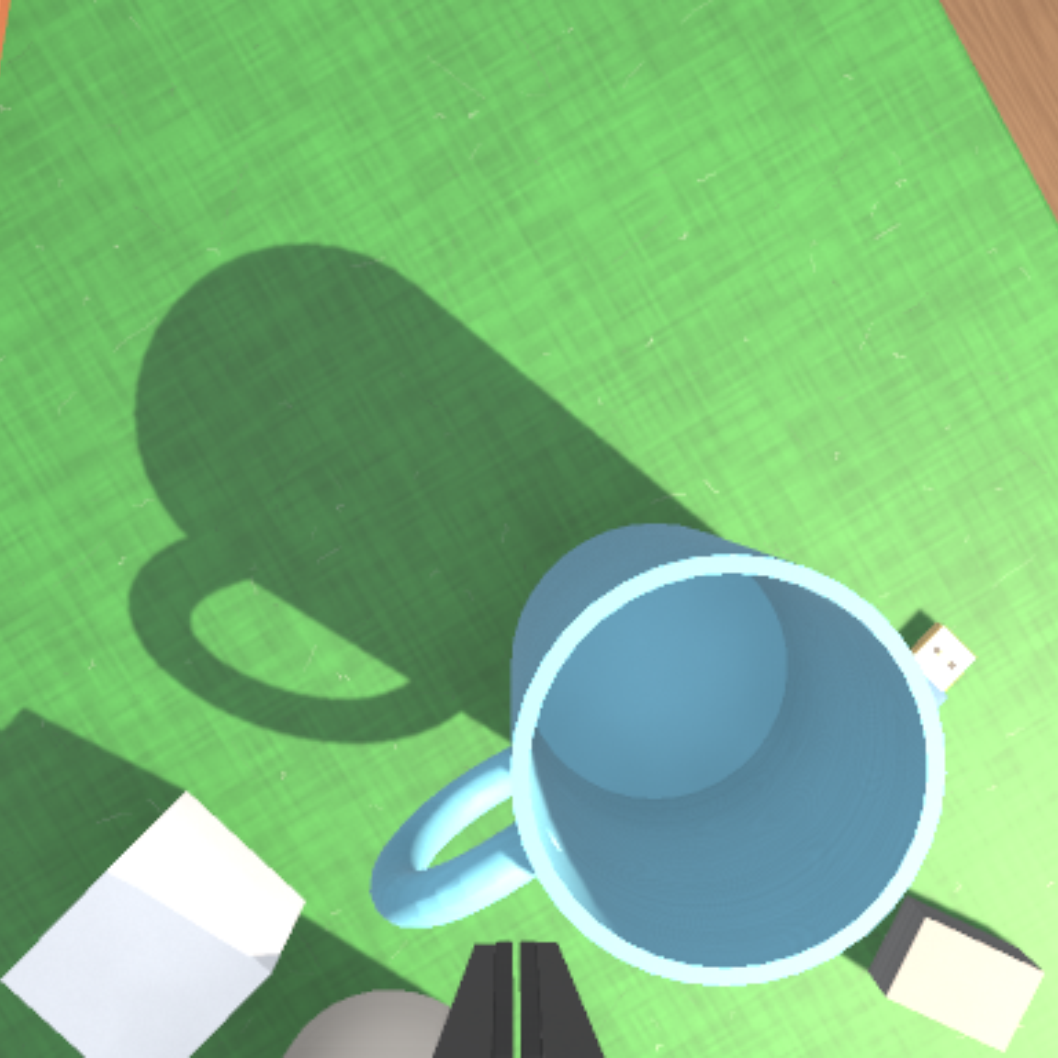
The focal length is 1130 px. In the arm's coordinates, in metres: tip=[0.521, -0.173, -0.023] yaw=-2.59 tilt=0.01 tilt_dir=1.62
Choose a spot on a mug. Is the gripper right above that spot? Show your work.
Mug: at (692, 764)
Spot straight below the gripper: (515, 839)
Gap right in the image: about 0.044 m
Gap up in the image: about -0.009 m (as if seen from straight overhead; perspective puts the point's pixel above the landing spot)
Image right, in the arm's axes = (cos(yaw), sin(yaw)) = (cos(-2.59), sin(-2.59)) = (-0.852, -0.524)
Image up, in the arm's axes = (-sin(yaw), cos(yaw)) = (0.524, -0.852)
Move = gap right * image right + gap up * image up = 0.044 * (-0.852, -0.524) + (-0.009) * (0.524, -0.852) = (-0.042, -0.015) m
New position = tip + move = (0.521, -0.173) + (-0.042, -0.015) = (0.479, -0.188) m
Length of the move = sqrt((-0.042)^2 + (-0.015)^2) = 0.045 m
Lined up (within 0.02 m)? 0.045 >= 0.02, so no
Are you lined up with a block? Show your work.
Block: at (161, 943)
Spot straight below the gripper: (515, 839)
Gap right in the image: about -0.076 m
Gap up in the image: about -0.036 m
Image right, in the arm's axes = (cos(yaw), sin(yaw)) = (cos(-2.59), sin(-2.59)) = (-0.852, -0.524)
Image up, in the arm's axes = (-sin(yaw), cos(yaw)) = (0.524, -0.852)
Move = gap right * image right + gap up * image up = -0.076 * (-0.852, -0.524) + (-0.036) * (0.524, -0.852) = (0.046, 0.070) m
New position = tip + move = (0.521, -0.173) + (0.046, 0.070) = (0.567, -0.103) m
Length of the move = sqrt(0.046^2 + 0.070^2) = 0.084 m
Lined up (within 0.02 m)? 0.084 >= 0.02, so no
